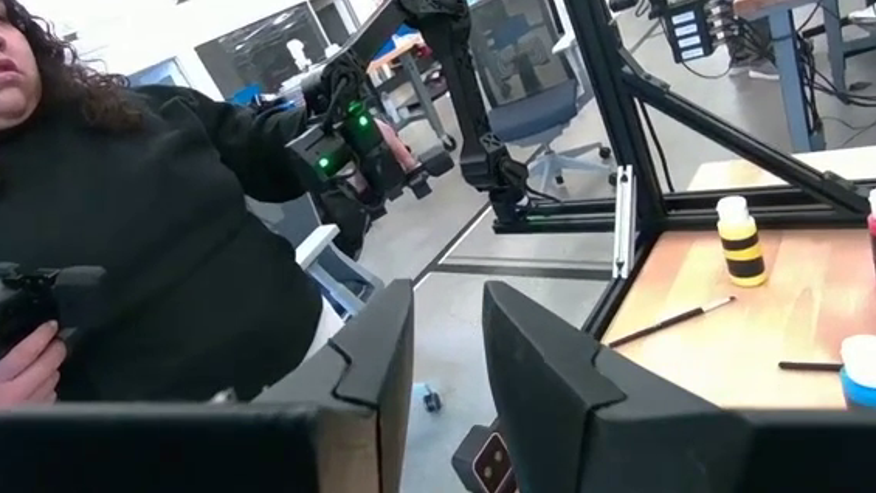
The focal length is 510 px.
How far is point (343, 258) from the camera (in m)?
1.589
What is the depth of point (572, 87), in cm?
273.5
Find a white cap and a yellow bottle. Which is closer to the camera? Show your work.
White cap: pixel (870, 361), depth ≈ 32.0 cm
Yellow bottle: pixel (737, 225), depth ≈ 51.8 cm
Comparison: 32.0 < 51.8
Closer: white cap
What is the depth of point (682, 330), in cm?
53.3
